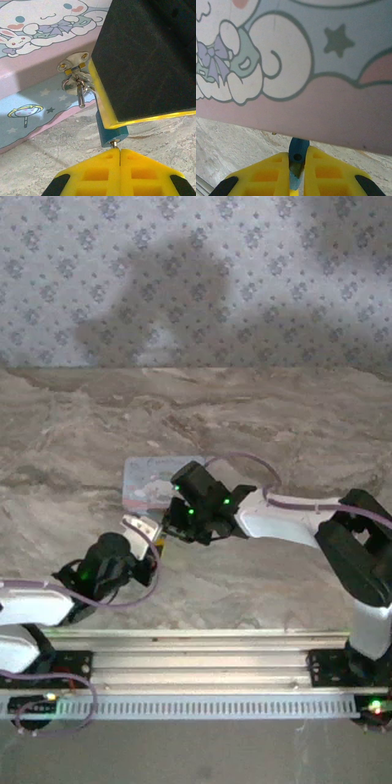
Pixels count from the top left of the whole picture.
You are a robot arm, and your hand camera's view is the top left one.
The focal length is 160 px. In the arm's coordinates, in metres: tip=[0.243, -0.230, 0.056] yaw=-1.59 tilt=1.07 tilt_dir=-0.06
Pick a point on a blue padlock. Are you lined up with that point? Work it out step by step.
Blue padlock: at (112, 133)
Spot straight below the gripper: (119, 158)
Error right in the picture ≈ -0.004 m
Error up in the picture ≈ 0.012 m
Picture right, in the arm's axes = (cos(yaw), sin(yaw)) = (cos(-1.59), sin(-1.59)) = (-0.019, -1.000)
Picture up, in the arm's axes = (-sin(yaw), cos(yaw)) = (1.000, -0.019)
Move = error right × picture right + error up × picture up = -0.004 × (-0.019, -1.000) + 0.012 × (1.000, -0.019) = (0.012, 0.004) m
New position = tip + move = (0.243, -0.230) + (0.012, 0.004) = (0.255, -0.226) m
Distance to move = √(0.012² + 0.004²) = 0.013 m
Lined up (within 0.02 m)? 0.013 < 0.02, so yes
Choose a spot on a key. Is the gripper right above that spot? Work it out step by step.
Key: at (114, 143)
Spot straight below the gripper: (119, 158)
Error right in the picture ≈ -0.003 m
Error up in the picture ≈ 0.009 m
Picture right, in the arm's axes = (cos(yaw), sin(yaw)) = (cos(-1.59), sin(-1.59)) = (-0.019, -1.000)
Picture up, in the arm's axes = (-sin(yaw), cos(yaw)) = (1.000, -0.019)
Move = error right × picture right + error up × picture up = -0.003 × (-0.019, -1.000) + 0.009 × (1.000, -0.019) = (0.009, 0.003) m
New position = tip + move = (0.243, -0.230) + (0.009, 0.003) = (0.252, -0.227) m
Distance to move = √(0.009² + 0.003²) = 0.009 m
Lined up (within 0.02 m)? 0.009 < 0.02, so yes
